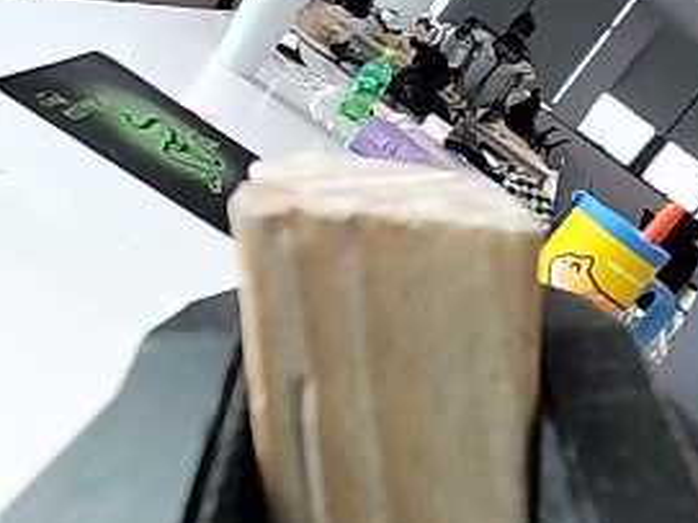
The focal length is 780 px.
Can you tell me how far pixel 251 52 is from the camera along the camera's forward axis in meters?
1.211

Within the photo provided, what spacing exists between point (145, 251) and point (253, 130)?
46.9cm

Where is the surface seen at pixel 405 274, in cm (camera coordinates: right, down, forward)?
(0.5, 0.1, 6.4)

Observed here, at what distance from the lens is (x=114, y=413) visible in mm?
67

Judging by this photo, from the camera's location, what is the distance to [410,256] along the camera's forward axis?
2.52 inches

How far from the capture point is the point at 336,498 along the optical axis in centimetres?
6.9

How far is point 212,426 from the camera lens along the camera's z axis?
65 millimetres

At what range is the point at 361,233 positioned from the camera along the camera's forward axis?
0.209 feet

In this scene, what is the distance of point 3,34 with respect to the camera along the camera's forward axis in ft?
2.394

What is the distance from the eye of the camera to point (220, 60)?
1.196 meters

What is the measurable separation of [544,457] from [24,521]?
0.041 metres

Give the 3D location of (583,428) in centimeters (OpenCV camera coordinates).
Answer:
(1.9, 1.4, 6.4)

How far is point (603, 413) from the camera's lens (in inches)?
2.57

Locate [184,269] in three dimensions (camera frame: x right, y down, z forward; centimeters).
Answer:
(-11.8, 0.5, 56.4)
